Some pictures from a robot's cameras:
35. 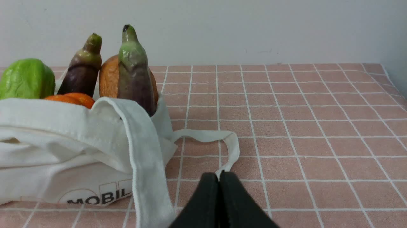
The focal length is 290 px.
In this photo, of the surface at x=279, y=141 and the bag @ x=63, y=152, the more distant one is the surface at x=279, y=141.
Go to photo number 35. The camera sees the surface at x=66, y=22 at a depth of 20.6 inches.
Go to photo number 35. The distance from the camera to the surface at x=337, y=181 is 13.0 inches.
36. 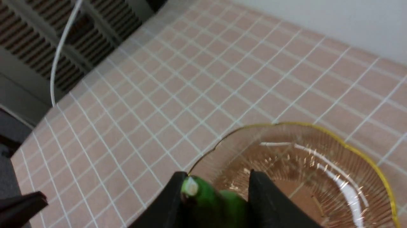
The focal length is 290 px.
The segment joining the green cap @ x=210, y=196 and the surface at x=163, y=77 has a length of 23.1 inches.
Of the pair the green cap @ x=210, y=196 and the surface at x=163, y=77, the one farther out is the surface at x=163, y=77.
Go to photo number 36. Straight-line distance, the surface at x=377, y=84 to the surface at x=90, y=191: 20.6 inches.
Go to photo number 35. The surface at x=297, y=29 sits 21.4 inches from the camera.
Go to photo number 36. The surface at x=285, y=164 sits 16.4 inches from the camera.
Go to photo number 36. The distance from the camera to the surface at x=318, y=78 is 19.4 inches.
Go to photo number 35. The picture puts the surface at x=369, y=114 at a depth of 17.4 inches.
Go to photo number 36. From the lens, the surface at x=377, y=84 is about 17.4 inches away.
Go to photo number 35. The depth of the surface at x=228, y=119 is 17.0 inches.
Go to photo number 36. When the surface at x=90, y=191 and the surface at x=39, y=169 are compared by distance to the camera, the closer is the surface at x=90, y=191.
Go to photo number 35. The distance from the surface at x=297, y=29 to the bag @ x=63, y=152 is 18.2 inches.
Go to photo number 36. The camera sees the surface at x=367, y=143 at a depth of 15.6 inches.
